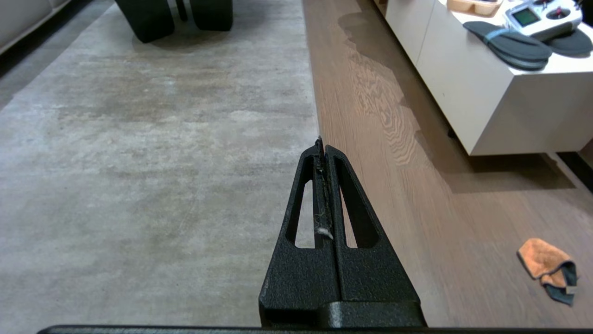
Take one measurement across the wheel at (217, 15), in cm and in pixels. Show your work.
True size ≈ 25.1 cm
Edges: (192, 15), (232, 15)
Apparent size = 232 − 192 = 40 px
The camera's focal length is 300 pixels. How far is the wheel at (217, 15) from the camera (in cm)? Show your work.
Distance = focal length × true size ÷ apparent size = 300 × 25.1 ÷ 40 = 188.2 cm
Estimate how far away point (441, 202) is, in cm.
98.2
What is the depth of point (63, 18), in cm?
207.7
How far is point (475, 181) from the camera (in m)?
1.041
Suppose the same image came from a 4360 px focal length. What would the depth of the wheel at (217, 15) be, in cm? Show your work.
Distance = focal length × true size ÷ apparent size = 4360 × 25.1 ÷ 40 = 2735.9 cm
